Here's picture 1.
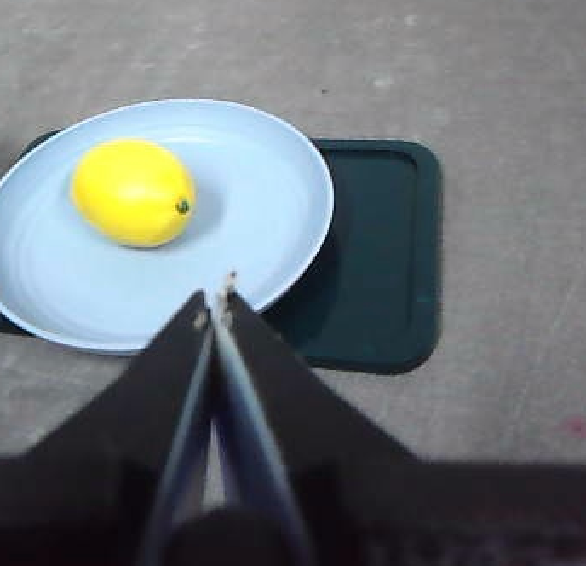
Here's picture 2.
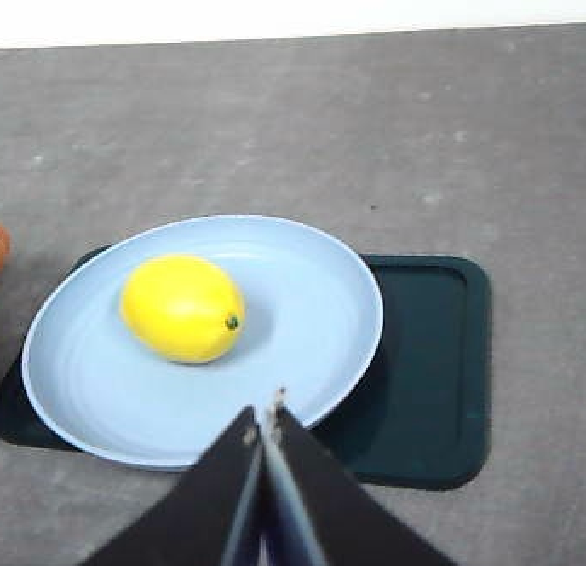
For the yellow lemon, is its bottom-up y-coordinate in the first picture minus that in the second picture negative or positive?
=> Positive.
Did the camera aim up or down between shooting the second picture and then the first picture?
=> Down.
